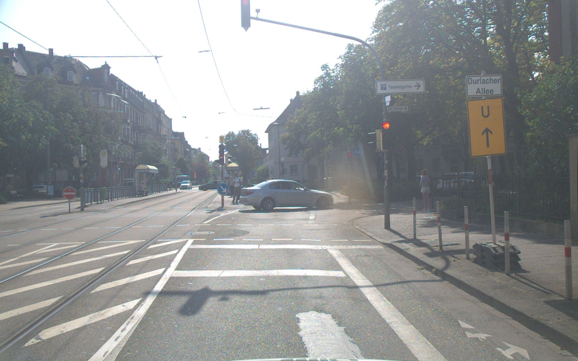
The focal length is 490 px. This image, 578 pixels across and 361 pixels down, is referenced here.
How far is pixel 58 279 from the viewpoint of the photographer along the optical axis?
768cm

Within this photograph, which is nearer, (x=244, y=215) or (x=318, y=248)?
(x=318, y=248)

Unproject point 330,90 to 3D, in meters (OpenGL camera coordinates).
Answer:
(2.60, 5.82, -33.96)

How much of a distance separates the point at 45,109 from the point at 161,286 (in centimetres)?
5086

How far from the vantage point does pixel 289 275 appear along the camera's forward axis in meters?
7.90

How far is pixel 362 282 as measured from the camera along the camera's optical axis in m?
7.40

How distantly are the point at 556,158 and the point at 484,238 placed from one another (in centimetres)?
228

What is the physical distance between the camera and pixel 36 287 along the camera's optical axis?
692 cm

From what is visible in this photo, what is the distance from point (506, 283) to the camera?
6909 millimetres

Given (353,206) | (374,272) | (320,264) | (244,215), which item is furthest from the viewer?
(353,206)

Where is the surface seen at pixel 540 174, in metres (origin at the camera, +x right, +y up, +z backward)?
(5.93, 0.08, -11.67)

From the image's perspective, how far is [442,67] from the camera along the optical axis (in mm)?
21021

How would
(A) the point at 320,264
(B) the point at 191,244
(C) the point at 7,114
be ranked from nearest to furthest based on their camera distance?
(A) the point at 320,264 < (B) the point at 191,244 < (C) the point at 7,114

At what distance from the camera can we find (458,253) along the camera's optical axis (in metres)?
9.15

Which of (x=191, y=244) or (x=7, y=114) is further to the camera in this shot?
(x=7, y=114)

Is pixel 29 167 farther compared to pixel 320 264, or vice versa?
pixel 29 167

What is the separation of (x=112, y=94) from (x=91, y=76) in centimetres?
402

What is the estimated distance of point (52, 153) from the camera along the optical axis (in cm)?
5074

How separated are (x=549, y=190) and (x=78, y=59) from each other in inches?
598

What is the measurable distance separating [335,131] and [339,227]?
21.7m

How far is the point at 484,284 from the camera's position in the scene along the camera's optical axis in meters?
7.31

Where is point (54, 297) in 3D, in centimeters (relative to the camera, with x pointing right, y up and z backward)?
(-318, -152, -645)

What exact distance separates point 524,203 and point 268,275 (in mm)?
7353
